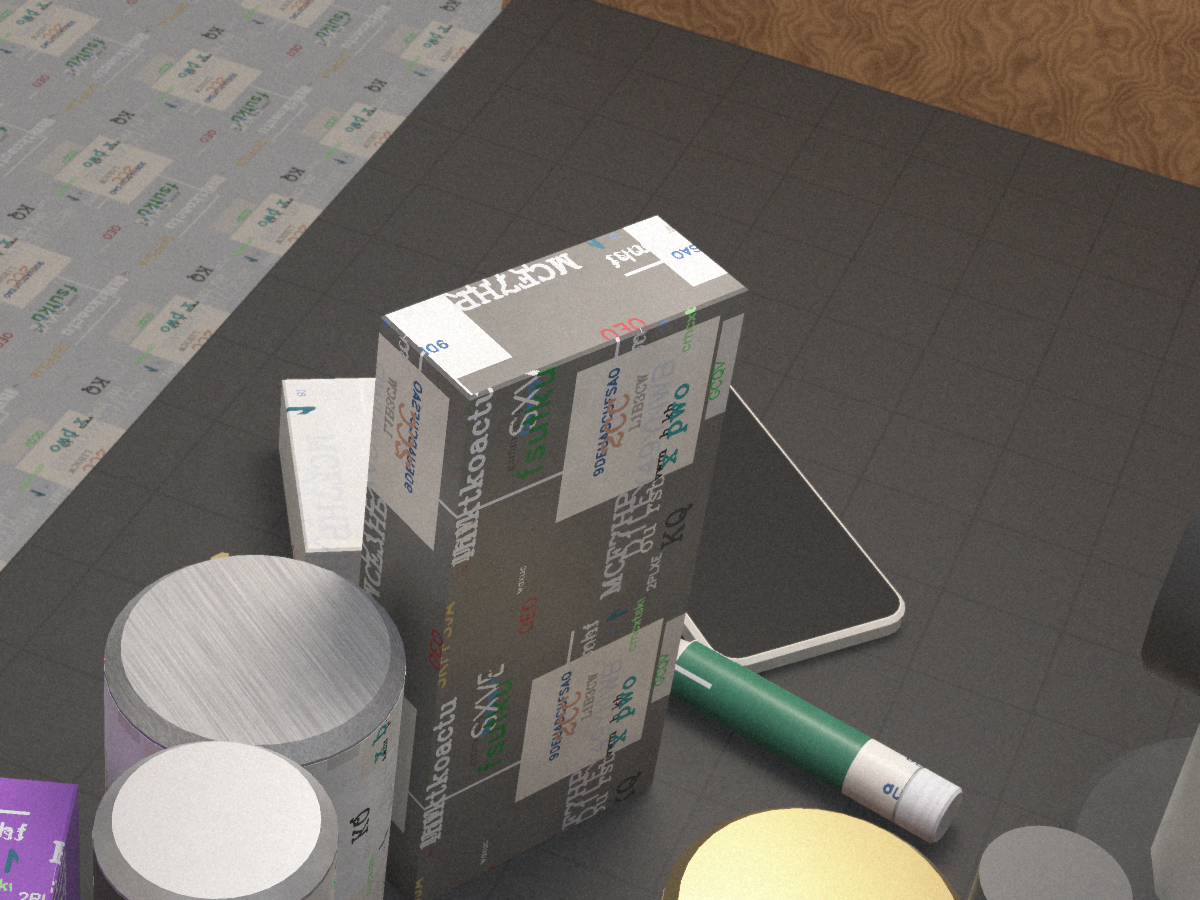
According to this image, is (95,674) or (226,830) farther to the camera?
(95,674)

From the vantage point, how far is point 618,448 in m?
0.642

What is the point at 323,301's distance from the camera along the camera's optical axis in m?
0.917

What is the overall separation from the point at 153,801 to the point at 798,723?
0.845ft

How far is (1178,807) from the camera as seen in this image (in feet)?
2.264

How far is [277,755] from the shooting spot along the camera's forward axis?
0.570 m

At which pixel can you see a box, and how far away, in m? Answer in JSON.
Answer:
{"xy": [541, 535], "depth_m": 0.643}

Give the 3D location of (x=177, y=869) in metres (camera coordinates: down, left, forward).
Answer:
(0.089, 0.090, 0.541)

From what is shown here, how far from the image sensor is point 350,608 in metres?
0.641

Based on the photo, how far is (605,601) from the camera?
68.0 centimetres

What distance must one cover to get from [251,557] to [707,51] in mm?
491

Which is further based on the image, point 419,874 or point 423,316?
point 419,874

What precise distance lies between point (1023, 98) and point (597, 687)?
0.443m

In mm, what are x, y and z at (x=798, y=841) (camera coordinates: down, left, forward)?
(108, -55, 700)

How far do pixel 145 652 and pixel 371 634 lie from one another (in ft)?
0.183

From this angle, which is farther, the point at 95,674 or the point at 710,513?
the point at 710,513

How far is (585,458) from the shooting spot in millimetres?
636

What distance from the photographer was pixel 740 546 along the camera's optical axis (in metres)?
0.831

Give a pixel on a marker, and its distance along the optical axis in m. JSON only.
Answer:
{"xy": [815, 741], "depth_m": 0.756}
